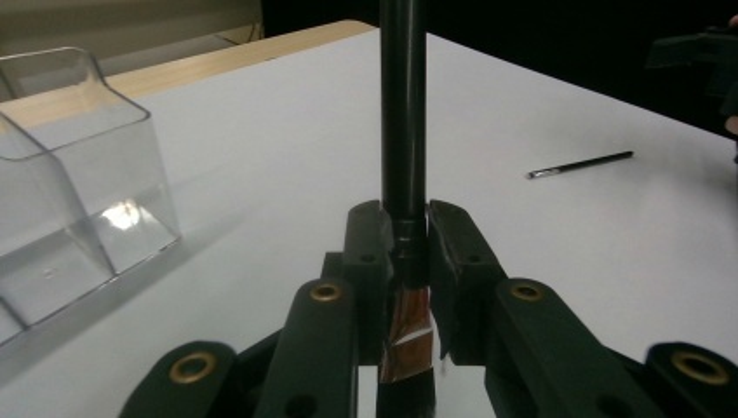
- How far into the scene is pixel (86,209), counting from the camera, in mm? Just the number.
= 174
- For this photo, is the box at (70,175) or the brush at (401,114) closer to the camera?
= brush
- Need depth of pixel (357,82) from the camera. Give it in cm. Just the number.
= 44.3
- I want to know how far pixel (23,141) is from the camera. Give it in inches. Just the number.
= 6.5
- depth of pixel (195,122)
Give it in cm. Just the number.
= 33.4
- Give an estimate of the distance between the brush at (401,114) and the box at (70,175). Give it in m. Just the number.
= 0.158
